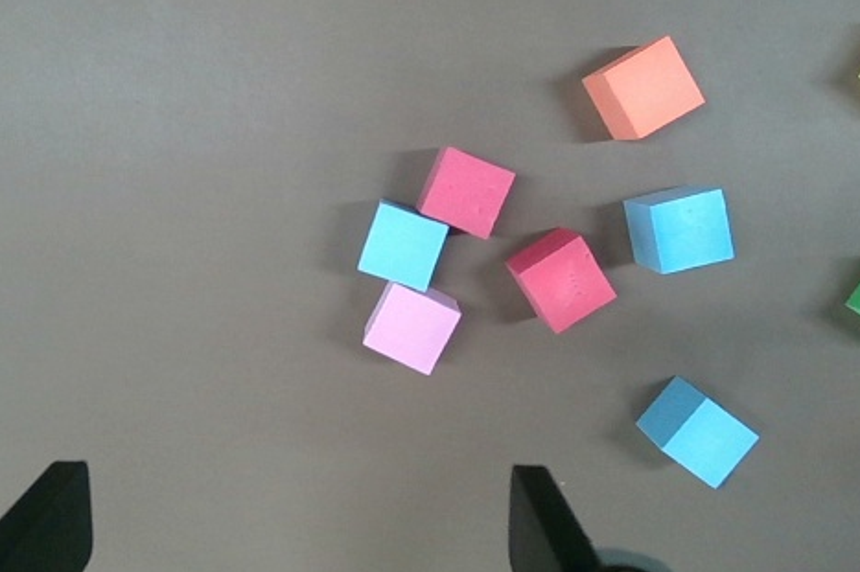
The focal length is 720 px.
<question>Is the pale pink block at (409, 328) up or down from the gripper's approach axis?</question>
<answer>down</answer>
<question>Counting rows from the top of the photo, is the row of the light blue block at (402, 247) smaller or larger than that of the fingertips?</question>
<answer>smaller</answer>
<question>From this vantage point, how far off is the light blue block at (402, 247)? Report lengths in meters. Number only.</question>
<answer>0.591</answer>
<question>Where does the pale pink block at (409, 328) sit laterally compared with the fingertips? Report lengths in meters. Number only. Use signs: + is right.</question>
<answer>0.064</answer>
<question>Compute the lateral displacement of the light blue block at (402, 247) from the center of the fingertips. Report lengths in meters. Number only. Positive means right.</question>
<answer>0.057</answer>
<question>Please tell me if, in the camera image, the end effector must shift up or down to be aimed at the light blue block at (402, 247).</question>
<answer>up</answer>
